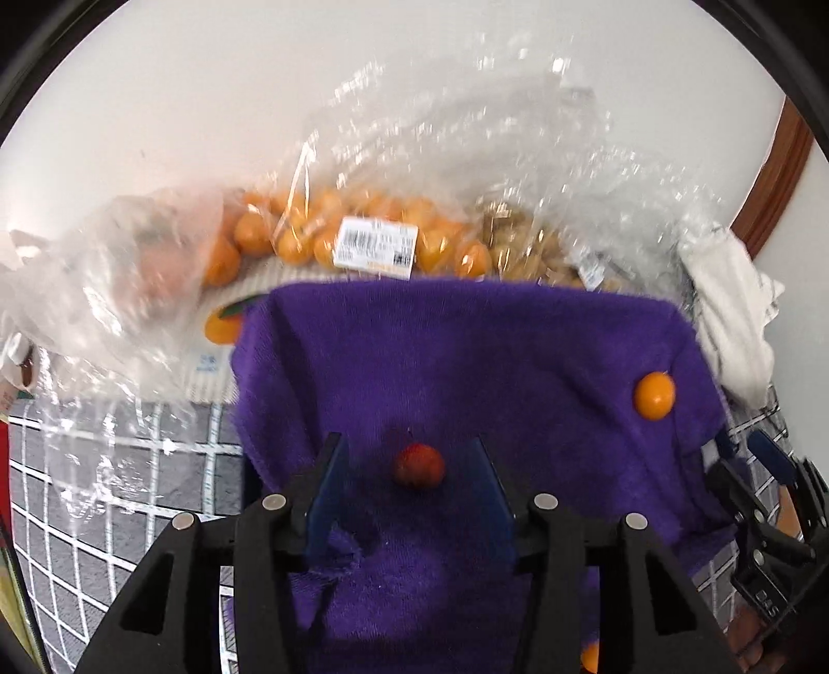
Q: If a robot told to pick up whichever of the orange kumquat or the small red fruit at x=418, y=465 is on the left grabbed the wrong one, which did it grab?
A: the orange kumquat
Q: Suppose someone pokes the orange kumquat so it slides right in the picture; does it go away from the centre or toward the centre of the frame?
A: away from the centre
